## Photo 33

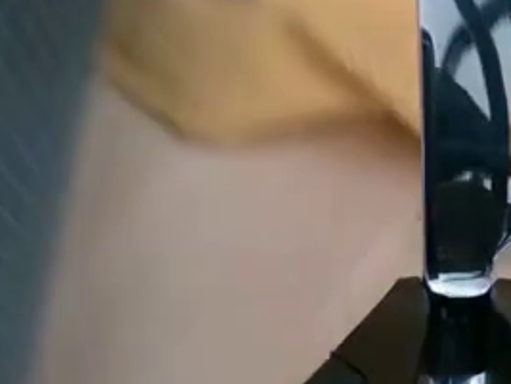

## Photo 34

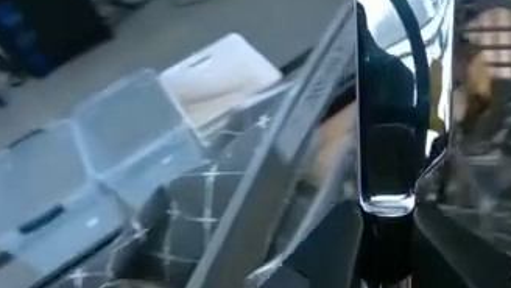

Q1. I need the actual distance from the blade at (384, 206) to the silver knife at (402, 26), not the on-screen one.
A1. 3cm

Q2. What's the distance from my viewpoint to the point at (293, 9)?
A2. 242cm

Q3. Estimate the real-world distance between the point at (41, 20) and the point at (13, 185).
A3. 131cm

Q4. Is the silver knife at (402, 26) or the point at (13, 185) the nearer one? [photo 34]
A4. the silver knife at (402, 26)

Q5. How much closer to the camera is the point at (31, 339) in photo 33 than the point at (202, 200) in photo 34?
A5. 12cm

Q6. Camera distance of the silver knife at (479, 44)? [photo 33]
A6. 9cm

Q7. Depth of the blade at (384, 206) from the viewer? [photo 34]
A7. 9cm

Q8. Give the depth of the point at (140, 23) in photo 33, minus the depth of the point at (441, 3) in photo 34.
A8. 20cm

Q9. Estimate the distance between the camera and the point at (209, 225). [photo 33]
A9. 27cm

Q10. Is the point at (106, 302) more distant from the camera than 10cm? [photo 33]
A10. yes

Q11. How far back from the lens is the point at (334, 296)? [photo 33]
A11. 26cm

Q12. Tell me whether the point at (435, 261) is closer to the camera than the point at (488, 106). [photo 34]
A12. yes

